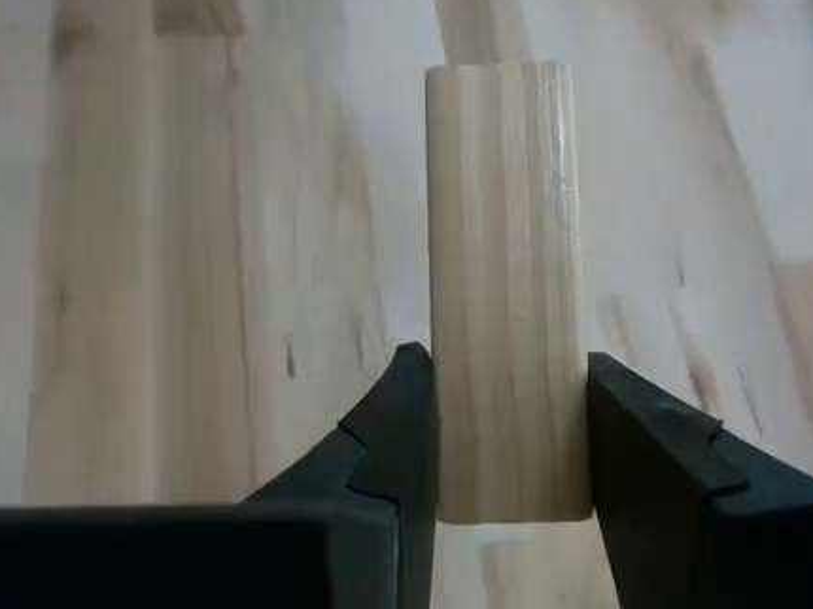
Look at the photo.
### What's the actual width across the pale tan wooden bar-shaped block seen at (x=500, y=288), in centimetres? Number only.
2.5

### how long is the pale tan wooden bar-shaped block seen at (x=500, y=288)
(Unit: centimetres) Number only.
7.7

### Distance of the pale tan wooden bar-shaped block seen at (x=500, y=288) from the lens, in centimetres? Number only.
9.9

